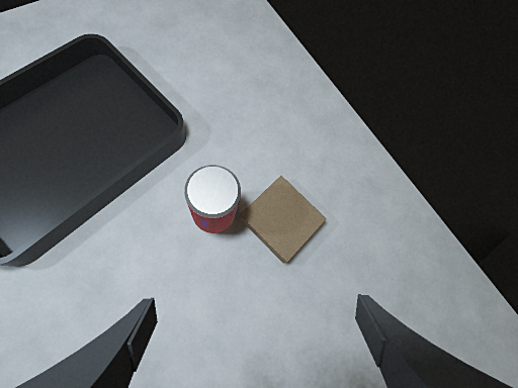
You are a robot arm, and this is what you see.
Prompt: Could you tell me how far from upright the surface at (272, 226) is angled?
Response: 90°

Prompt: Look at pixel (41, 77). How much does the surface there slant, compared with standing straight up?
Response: 1°

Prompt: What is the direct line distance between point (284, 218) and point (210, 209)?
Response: 5.7 inches

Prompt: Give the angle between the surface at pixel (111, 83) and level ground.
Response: 0°

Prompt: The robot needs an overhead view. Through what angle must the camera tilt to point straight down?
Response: 18°

